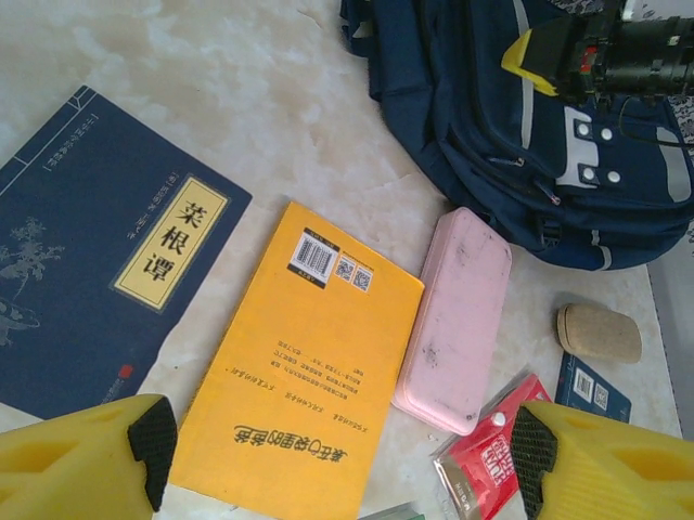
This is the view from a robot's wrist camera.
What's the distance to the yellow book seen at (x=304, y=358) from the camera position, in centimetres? About 31.0 cm from the camera.
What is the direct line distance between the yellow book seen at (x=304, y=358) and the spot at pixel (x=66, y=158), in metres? Just about 0.202 m.
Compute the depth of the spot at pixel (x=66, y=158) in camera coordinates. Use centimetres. It's roughly 26.1 cm from the lens.
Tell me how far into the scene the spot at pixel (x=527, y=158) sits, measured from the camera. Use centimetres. It's about 40.7 cm away.
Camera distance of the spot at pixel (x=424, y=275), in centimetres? The spot at pixel (x=424, y=275) sits about 39.3 cm away.
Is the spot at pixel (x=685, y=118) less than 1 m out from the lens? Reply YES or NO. YES.
